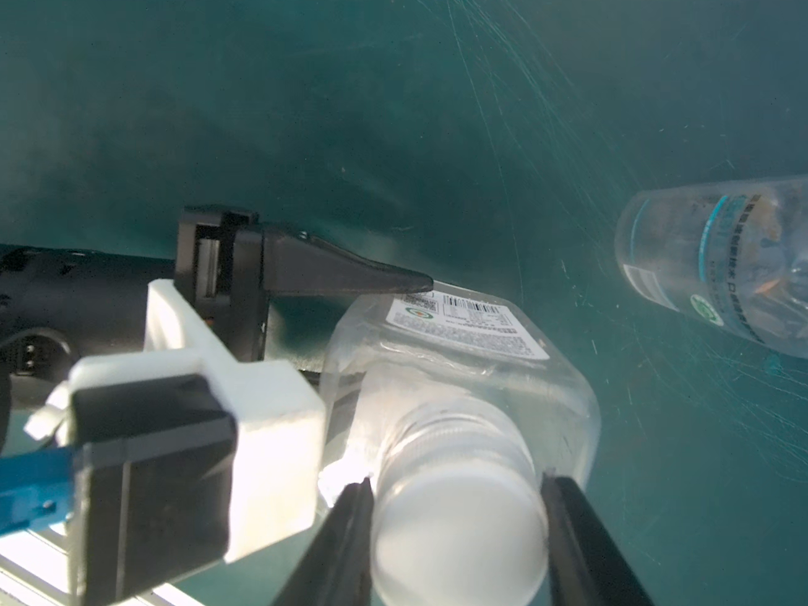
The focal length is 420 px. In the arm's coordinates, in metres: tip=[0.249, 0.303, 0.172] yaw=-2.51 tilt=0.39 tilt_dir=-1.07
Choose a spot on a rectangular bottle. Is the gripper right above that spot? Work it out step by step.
Rectangular bottle: pixel (466, 338)
Where the gripper would land: (446, 507)
Error right in the picture: about 0.011 m
Error up in the picture: about 0.025 m
Picture right, in the arm's axes = (cos(yaw), sin(yaw)) = (cos(-2.51), sin(-2.51)) = (-0.807, -0.590)
Picture up, in the arm's axes = (-sin(yaw), cos(yaw)) = (0.590, -0.807)
Move = error right * picture right + error up * picture up = 0.011 * (-0.807, -0.590) + 0.025 * (0.590, -0.807) = (0.006, -0.027) m
New position = tip + move = (0.249, 0.303) + (0.006, -0.027) = (0.255, 0.276) m
Distance to move = sqrt(0.006^2 + (-0.027)^2) = 0.028 m
Lined up (within 0.02 m)? 0.028 >= 0.02, so no
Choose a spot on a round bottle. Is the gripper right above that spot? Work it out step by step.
Round bottle: pixel (781, 282)
Where the gripper would land: (446, 507)
Error right in the picture: about 0.121 m
Error up in the picture: about 0.043 m
Picture right, in the arm's axes = (cos(yaw), sin(yaw)) = (cos(-2.51), sin(-2.51)) = (-0.807, -0.590)
Picture up, in the arm's axes = (-sin(yaw), cos(yaw)) = (0.590, -0.807)
Move = error right * picture right + error up * picture up = 0.121 * (-0.807, -0.590) + 0.043 * (0.590, -0.807) = (-0.072, -0.106) m
New position = tip + move = (0.249, 0.303) + (-0.072, -0.106) = (0.177, 0.197) m
Distance to move = sqrt((-0.072)^2 + (-0.106)^2) = 0.128 m
Lined up (within 0.02 m)? 0.128 >= 0.02, so no
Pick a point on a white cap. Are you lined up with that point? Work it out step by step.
White cap: pixel (459, 565)
Where the gripper would land: (446, 507)
Error right in the picture: about 0.003 m
Error up in the picture: about -0.005 m
Picture right, in the arm's axes = (cos(yaw), sin(yaw)) = (cos(-2.51), sin(-2.51)) = (-0.807, -0.590)
Picture up, in the arm's axes = (-sin(yaw), cos(yaw)) = (0.590, -0.807)
Move = error right * picture right + error up * picture up = 0.003 * (-0.807, -0.590) + (-0.005) * (0.590, -0.807) = (-0.005, 0.002) m
New position = tip + move = (0.249, 0.303) + (-0.005, 0.002) = (0.244, 0.305) m
Distance to move = sqrt((-0.005)^2 + 0.002^2) = 0.005 m
Lined up (within 0.02 m)? 0.005 < 0.02, so yes
